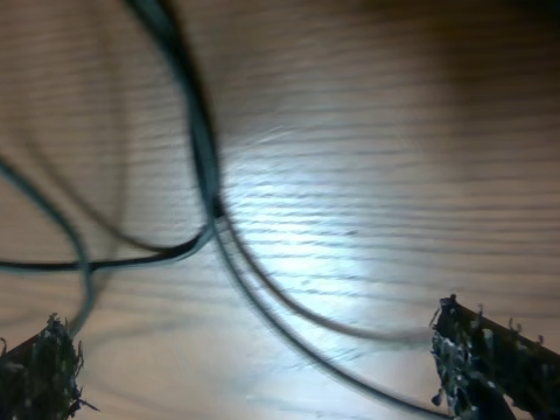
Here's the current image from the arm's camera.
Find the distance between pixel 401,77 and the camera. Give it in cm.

12.0

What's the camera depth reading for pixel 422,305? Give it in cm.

15.7

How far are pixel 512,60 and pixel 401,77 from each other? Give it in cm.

3.0

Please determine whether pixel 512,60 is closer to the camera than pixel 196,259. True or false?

true

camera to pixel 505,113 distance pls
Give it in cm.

12.1

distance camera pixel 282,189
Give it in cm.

14.2

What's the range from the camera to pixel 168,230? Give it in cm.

15.7

